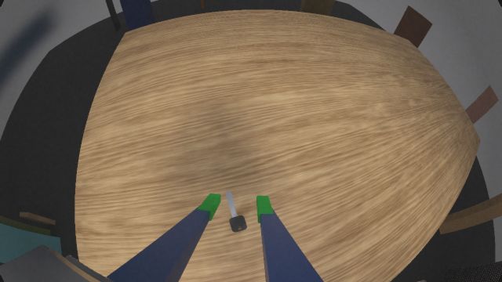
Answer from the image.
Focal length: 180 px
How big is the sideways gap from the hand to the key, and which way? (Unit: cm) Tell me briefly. From here, 0.8 cm to the left.
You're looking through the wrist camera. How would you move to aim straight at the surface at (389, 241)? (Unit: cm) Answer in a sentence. That's 22.7 cm to the right and 10.7 cm down.
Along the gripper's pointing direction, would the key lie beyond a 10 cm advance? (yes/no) no
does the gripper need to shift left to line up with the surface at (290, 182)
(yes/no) no
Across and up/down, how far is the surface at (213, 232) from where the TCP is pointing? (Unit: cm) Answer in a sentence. Jog 3.4 cm to the left and 5.8 cm down.
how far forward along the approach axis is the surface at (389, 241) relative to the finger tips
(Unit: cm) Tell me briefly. Estimated 3.6 cm.
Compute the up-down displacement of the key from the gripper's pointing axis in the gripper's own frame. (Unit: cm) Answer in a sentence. Offset is 4.1 cm down.
